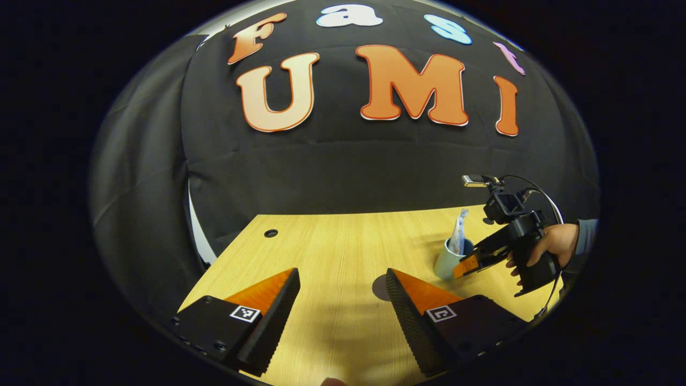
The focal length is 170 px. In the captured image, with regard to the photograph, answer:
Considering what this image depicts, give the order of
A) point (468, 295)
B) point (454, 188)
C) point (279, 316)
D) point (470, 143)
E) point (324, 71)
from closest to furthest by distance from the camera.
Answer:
1. point (279, 316)
2. point (468, 295)
3. point (324, 71)
4. point (470, 143)
5. point (454, 188)

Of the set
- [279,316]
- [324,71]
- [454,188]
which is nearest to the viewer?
[279,316]

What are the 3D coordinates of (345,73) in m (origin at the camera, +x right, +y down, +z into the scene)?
(0.010, -0.437, 0.408)

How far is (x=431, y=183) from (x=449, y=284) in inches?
17.66

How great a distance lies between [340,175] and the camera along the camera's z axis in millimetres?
620

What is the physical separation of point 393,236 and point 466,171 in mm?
443

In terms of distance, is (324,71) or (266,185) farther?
(266,185)

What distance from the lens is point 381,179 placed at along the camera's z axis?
0.627m

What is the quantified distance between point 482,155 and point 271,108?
2.772 ft

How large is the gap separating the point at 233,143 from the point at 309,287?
62.3 cm

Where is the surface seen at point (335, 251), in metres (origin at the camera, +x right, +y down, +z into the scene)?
(-0.023, 0.189, 0.492)

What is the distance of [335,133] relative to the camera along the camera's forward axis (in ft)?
1.754

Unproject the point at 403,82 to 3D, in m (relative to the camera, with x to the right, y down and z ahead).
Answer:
(0.190, -0.408, 0.402)

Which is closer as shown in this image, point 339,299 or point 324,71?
point 339,299

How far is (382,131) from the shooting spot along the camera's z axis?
1.712ft

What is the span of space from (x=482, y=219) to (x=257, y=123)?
1.018 m

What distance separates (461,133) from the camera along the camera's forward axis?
1.595 ft

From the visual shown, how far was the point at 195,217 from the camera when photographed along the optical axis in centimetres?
55.8

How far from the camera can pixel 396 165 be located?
592 millimetres

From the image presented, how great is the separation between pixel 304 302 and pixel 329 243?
0.810 feet

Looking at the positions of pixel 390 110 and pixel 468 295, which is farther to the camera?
pixel 390 110

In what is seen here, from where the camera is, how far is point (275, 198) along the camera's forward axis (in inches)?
26.74

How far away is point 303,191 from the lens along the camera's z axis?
663mm
